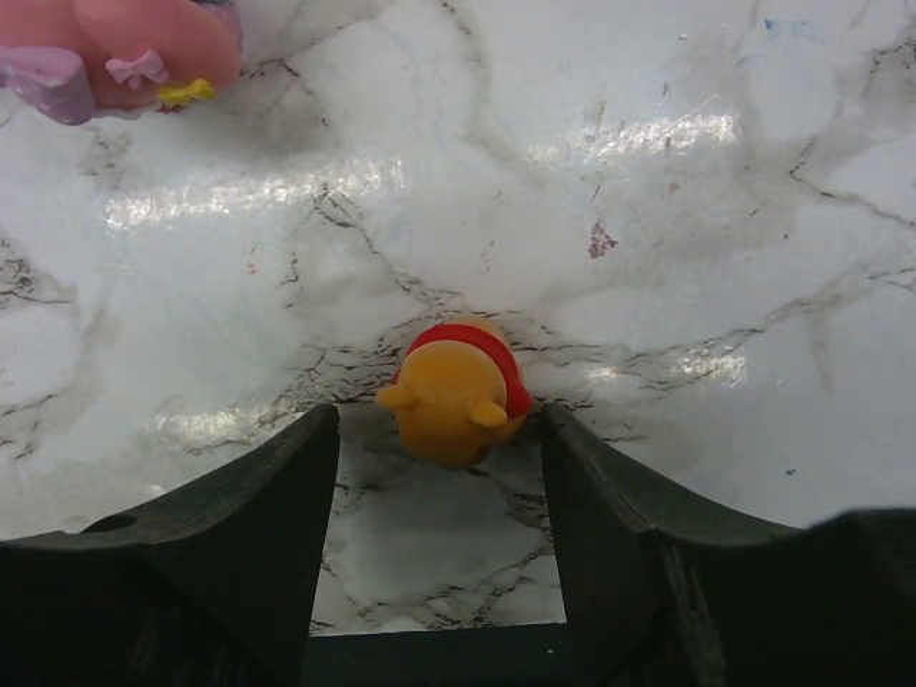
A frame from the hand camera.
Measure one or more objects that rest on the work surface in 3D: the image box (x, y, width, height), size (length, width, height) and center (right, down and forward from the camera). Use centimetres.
yellow bear figurine: [376, 319, 156, 150], [3.0, 2.8, 3.8], [0.1, 1.0, 13.2] cm

